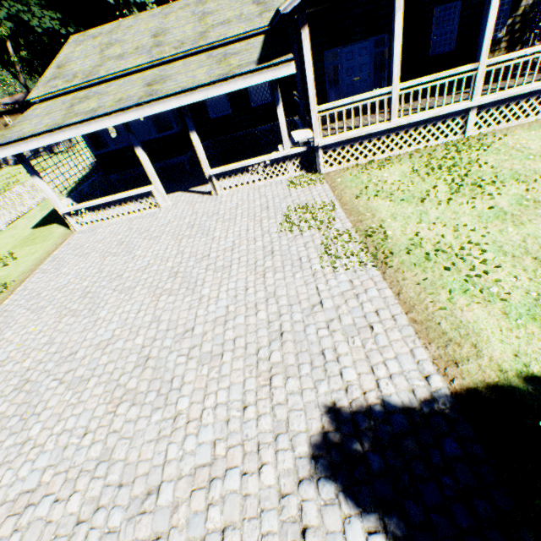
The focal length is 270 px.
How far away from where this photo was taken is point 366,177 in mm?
8656

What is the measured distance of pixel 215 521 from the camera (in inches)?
116

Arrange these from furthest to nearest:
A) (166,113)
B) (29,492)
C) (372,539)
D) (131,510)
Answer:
(166,113)
(29,492)
(131,510)
(372,539)

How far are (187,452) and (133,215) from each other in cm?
956

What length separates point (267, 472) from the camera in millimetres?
3176

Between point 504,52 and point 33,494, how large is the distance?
2010 centimetres

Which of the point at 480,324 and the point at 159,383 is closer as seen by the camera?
the point at 480,324

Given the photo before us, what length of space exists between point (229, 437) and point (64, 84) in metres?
14.4

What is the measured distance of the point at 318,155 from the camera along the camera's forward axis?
937 cm

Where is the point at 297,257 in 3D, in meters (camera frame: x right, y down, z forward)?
(0.63, -0.30, 6.24)

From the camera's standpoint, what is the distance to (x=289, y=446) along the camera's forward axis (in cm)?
333

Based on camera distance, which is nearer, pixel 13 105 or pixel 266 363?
pixel 266 363

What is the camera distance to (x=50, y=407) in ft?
15.1

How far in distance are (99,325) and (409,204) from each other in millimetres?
7939

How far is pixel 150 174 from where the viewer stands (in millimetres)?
9852

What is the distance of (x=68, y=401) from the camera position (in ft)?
15.1

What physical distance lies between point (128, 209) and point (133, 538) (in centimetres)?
1123

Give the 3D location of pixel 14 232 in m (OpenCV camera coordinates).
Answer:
(-12.10, -1.78, 12.80)

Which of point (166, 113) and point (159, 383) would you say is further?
point (166, 113)

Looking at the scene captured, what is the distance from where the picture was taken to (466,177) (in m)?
7.21

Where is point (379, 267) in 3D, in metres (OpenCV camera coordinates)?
(2.16, -0.06, 5.38)

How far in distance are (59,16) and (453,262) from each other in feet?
131

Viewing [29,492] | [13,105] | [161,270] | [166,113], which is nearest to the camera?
[29,492]
